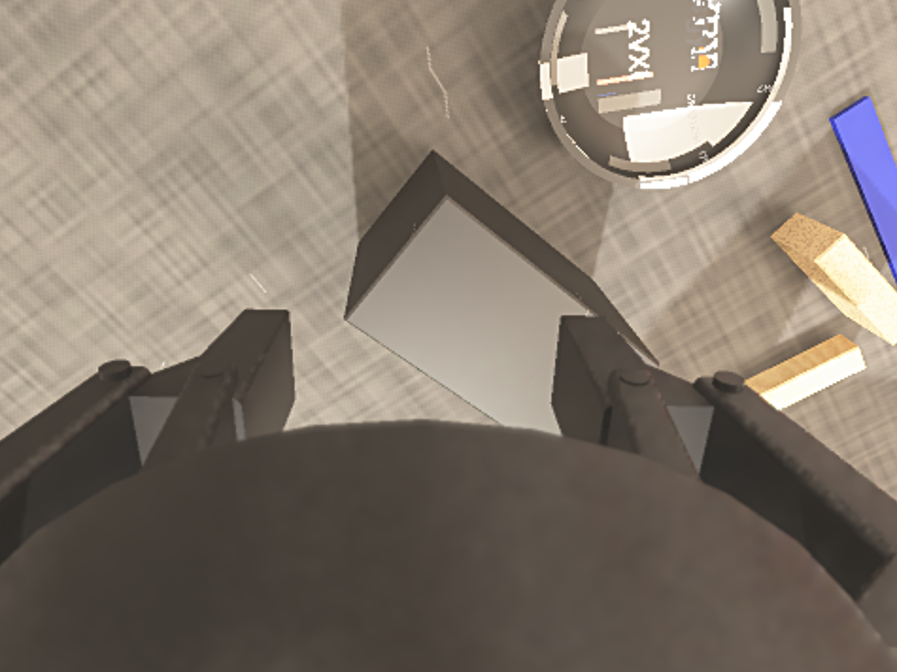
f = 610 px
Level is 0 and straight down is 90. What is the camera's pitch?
62 degrees
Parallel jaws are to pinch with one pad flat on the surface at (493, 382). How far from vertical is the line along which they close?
0 degrees
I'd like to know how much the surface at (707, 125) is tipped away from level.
37 degrees
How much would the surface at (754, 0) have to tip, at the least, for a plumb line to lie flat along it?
46 degrees
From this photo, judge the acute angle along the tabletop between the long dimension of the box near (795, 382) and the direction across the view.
30 degrees
